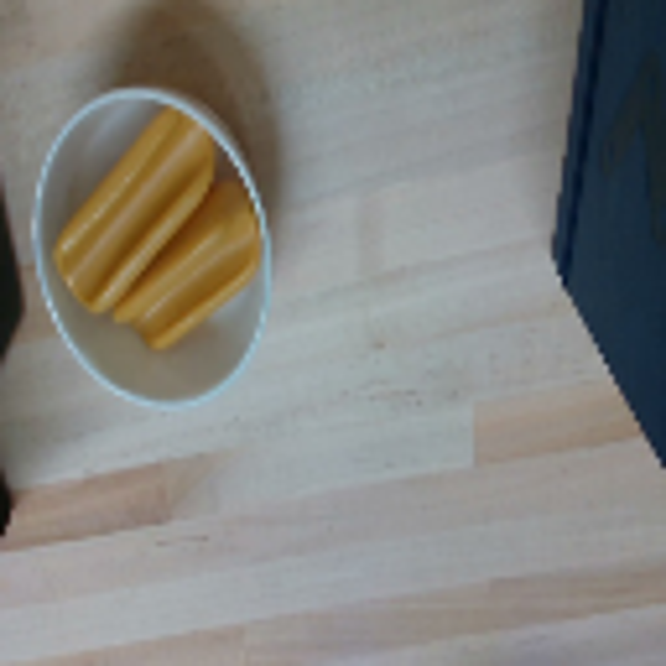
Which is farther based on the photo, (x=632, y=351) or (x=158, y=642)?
(x=158, y=642)

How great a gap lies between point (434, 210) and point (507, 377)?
0.280 feet

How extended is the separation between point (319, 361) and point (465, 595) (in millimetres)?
159

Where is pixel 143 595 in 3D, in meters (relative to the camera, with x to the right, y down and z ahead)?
(-0.122, 0.127, 0.414)

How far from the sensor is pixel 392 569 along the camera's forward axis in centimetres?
40.6

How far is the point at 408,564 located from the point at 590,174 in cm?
21.1

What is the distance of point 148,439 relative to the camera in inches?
14.61

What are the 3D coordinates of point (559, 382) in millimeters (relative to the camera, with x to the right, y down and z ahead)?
(125, 21, 358)

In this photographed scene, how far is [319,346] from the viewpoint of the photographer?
0.349m

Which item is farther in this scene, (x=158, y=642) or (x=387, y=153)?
(x=158, y=642)

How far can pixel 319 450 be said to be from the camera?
1.227 ft

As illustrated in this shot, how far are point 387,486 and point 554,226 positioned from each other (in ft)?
0.480

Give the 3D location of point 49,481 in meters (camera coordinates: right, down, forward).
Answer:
(-0.167, 0.066, 0.381)

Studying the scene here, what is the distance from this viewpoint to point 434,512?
390mm

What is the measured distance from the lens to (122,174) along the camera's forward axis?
0.279 m

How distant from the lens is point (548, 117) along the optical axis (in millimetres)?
308

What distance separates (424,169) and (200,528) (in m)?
0.211

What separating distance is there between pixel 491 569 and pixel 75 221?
286mm

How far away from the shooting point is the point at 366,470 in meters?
0.379

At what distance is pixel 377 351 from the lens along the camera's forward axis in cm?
35.0
